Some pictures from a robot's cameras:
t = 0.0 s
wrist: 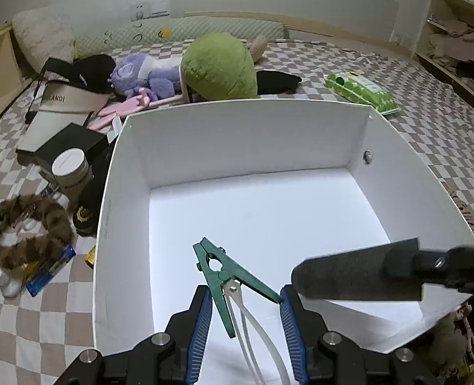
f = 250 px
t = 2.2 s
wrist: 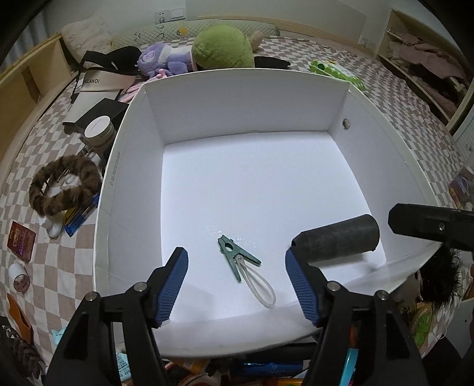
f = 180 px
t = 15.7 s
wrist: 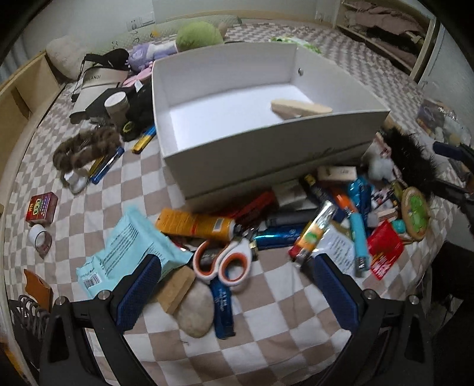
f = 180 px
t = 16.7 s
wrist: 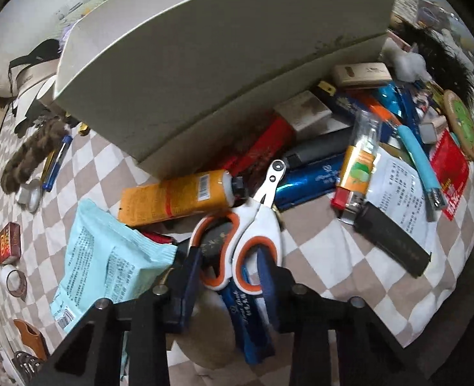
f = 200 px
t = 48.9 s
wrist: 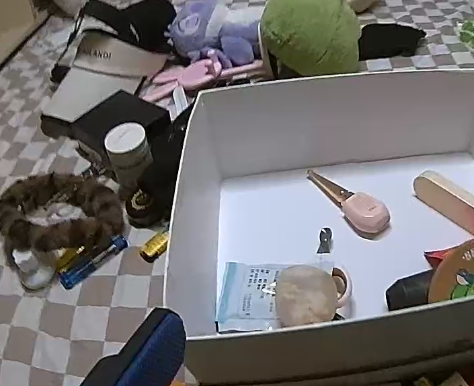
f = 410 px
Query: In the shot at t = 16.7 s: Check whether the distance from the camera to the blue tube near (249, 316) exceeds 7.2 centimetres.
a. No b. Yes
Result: b
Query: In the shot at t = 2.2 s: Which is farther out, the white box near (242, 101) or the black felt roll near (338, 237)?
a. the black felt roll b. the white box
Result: b
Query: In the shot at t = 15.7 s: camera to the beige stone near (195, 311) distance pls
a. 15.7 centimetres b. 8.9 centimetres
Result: a
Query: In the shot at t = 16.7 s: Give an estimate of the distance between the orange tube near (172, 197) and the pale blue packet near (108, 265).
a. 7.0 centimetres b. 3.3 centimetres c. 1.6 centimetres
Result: a
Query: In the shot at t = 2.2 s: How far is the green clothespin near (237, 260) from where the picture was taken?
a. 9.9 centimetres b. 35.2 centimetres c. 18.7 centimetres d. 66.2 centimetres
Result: c
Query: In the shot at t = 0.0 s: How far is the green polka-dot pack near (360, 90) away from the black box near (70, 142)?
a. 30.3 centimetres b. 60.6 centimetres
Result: b
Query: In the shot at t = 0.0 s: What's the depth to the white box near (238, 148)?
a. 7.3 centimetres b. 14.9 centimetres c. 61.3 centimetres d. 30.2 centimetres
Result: d
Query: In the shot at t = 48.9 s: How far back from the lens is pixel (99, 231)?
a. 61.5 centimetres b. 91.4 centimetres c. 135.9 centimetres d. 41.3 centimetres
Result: d
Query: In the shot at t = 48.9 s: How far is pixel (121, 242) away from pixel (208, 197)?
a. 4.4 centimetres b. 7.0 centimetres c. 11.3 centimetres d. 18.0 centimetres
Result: c
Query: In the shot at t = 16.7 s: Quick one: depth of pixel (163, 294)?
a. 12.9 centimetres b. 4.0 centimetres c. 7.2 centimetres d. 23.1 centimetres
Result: c
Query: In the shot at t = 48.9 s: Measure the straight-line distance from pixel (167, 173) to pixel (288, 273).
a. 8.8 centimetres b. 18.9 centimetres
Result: b
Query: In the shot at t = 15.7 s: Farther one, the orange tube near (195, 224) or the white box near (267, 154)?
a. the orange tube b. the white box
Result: a
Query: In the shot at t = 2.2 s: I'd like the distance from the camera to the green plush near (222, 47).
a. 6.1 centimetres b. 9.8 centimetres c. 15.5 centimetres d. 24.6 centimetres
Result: d
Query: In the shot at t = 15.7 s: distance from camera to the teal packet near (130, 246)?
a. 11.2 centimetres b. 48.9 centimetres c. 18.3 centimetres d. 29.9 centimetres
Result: c
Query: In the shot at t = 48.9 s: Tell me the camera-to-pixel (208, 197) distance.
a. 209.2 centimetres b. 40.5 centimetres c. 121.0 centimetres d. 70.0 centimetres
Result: b
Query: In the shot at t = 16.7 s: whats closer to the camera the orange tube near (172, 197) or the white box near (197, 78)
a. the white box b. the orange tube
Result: a
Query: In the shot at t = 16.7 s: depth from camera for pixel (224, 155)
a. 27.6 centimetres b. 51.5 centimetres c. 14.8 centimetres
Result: c
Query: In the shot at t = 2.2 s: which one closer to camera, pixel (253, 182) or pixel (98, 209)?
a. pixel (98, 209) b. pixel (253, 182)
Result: a
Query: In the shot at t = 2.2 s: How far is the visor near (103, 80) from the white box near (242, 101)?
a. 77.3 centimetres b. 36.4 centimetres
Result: b
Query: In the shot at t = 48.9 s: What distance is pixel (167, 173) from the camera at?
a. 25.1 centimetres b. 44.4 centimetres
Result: b
